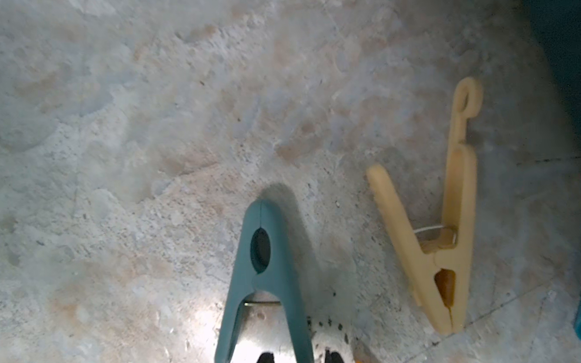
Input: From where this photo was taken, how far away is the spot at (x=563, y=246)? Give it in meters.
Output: 0.104 m
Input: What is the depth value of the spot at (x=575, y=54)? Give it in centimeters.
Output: 8.2 cm
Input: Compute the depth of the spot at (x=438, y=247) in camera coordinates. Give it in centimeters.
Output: 9.8 cm
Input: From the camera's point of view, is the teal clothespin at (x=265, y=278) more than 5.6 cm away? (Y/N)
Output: Y
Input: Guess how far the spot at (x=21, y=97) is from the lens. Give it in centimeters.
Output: 11.0 cm
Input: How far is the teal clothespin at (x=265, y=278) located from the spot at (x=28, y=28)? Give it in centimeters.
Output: 11.9 cm
